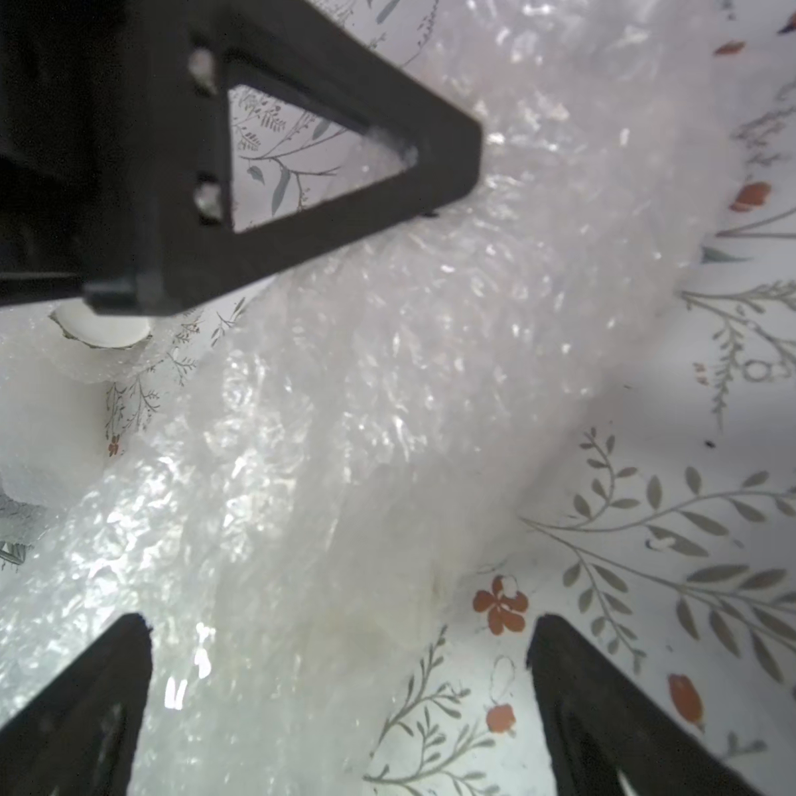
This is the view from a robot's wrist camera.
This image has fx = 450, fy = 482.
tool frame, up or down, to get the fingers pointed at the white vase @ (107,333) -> Down
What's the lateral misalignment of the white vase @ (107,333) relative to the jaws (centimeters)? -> Left: 19.7 cm
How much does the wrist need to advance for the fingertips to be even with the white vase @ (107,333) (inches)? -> 11.2 in
